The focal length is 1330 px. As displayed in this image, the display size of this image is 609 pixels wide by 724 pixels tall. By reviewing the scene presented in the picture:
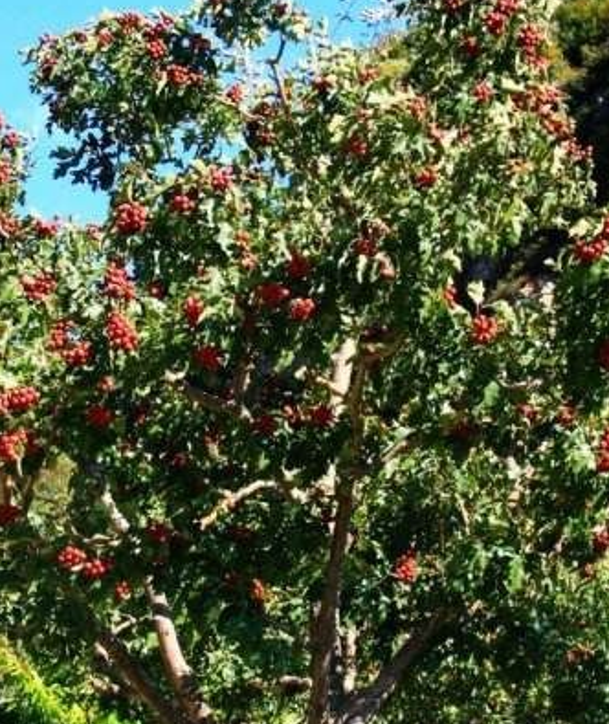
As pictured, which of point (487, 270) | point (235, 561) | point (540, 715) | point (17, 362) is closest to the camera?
point (17, 362)

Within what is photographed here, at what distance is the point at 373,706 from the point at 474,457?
1.77m

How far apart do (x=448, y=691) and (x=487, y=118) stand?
4209 mm

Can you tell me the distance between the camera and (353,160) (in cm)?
730

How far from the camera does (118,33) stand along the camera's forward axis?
8.84m

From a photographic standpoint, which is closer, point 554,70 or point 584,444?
point 584,444

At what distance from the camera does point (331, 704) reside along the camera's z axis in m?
8.67

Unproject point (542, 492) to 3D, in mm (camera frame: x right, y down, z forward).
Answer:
(1384, 762, 7820)

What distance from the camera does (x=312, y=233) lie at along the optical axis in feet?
22.6

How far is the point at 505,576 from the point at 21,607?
2.94 meters

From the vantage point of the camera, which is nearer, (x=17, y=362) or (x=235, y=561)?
(x=17, y=362)

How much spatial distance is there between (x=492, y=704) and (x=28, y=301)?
5857mm

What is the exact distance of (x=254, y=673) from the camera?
952 centimetres

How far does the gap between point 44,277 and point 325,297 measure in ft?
5.22

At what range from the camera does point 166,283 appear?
25.9 feet

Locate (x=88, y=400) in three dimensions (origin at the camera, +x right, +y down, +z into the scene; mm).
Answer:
(-1094, 195, 6699)

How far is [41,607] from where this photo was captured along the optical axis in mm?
7659

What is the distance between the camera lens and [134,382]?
6.75 meters

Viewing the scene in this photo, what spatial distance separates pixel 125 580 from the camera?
7.28 metres

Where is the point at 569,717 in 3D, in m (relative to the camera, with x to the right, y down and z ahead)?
(2.31, 3.10, 11.62)

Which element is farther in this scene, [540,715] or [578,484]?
[540,715]

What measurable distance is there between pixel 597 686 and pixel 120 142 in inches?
217

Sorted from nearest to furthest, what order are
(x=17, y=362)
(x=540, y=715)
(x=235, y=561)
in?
(x=17, y=362), (x=235, y=561), (x=540, y=715)
